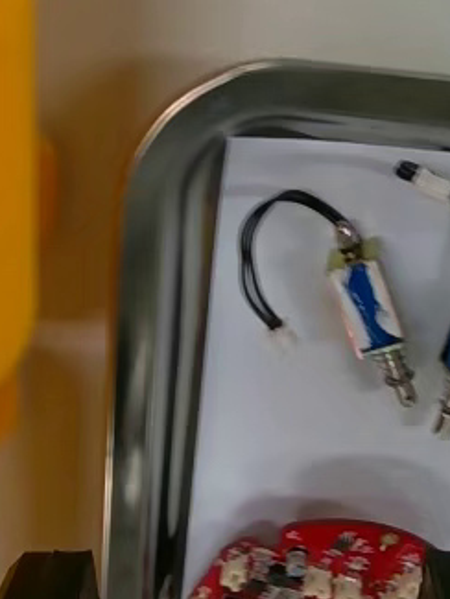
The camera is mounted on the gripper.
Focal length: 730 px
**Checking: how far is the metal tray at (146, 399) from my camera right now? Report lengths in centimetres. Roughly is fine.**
~20cm.

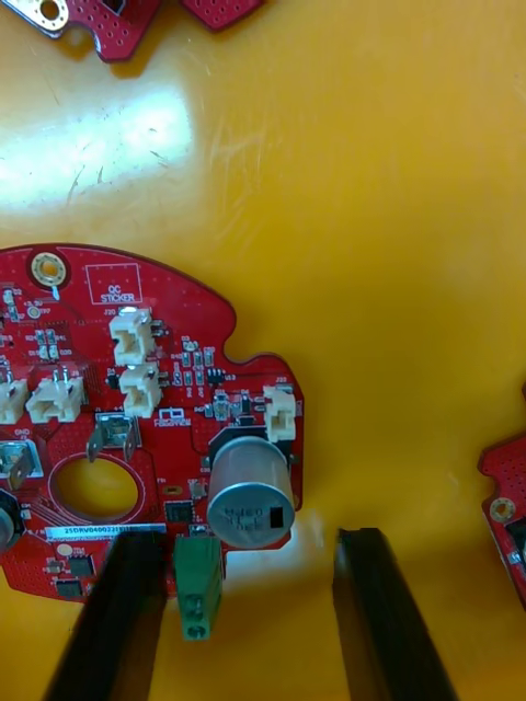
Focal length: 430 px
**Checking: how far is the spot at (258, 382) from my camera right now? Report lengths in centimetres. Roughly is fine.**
~9cm.

